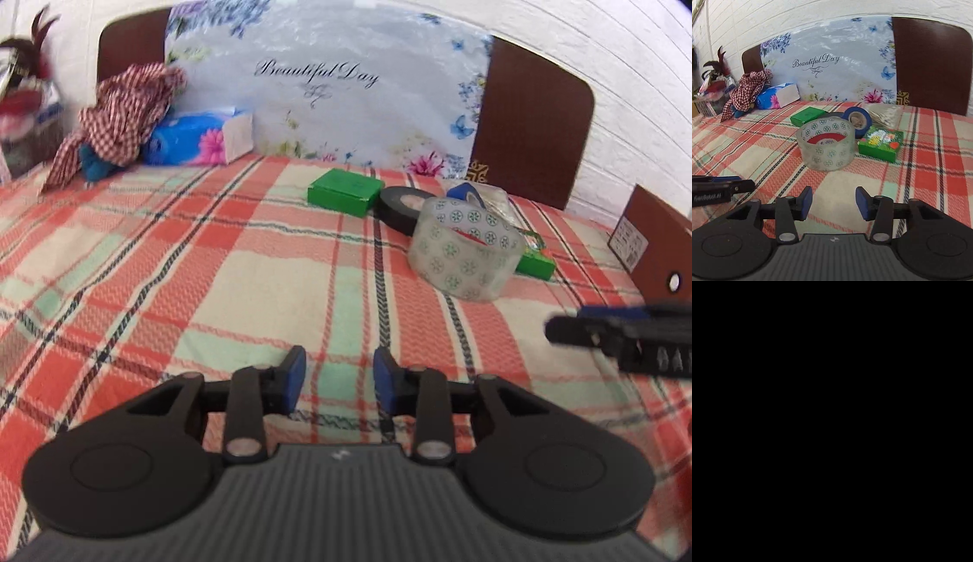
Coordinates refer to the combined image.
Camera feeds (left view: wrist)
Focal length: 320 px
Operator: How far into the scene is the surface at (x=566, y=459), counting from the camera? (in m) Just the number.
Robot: 0.047
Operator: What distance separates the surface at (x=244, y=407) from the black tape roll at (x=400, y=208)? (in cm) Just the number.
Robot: 25.5
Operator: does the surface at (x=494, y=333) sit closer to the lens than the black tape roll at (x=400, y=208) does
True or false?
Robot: true
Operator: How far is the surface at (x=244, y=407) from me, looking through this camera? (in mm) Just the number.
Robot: 74
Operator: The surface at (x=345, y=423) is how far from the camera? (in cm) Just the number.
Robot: 13.5
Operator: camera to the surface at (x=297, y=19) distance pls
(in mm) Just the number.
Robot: 336
